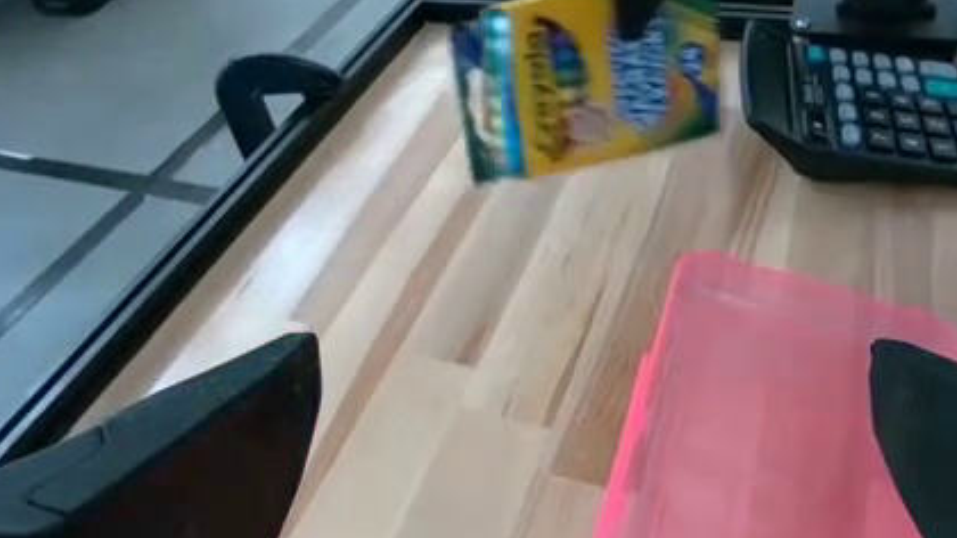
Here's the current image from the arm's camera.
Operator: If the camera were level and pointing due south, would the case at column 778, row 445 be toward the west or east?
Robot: West.
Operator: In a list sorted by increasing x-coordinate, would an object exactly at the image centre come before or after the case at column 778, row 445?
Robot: Before.
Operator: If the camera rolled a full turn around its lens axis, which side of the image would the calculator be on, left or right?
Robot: Right.
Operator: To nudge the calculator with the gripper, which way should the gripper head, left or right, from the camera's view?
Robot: Right.
